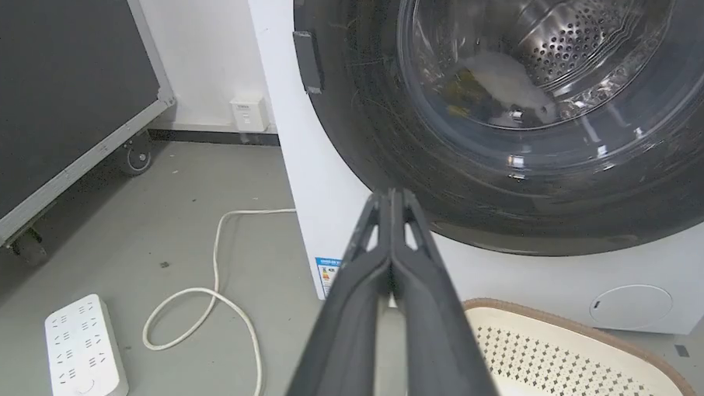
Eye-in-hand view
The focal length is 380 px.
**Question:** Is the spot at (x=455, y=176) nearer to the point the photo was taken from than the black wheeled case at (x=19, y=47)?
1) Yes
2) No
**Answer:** 1

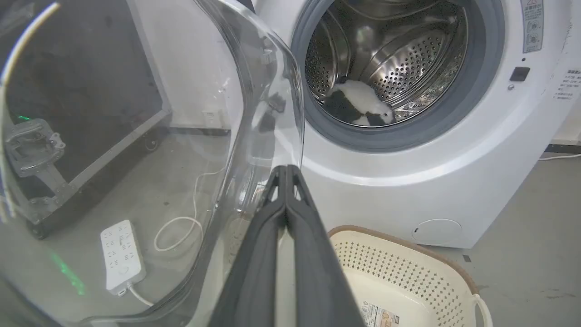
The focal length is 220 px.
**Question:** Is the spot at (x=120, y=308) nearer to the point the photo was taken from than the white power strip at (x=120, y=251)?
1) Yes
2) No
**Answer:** 1

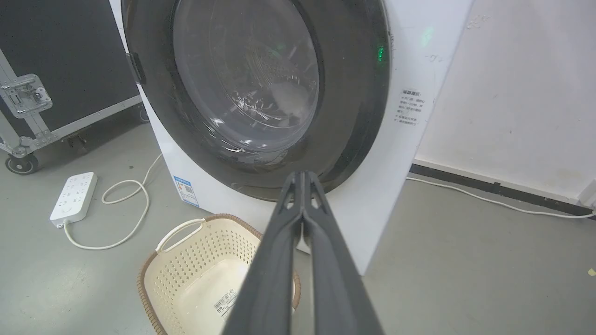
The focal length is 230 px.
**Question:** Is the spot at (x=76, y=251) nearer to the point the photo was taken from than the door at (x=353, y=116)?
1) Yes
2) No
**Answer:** 2

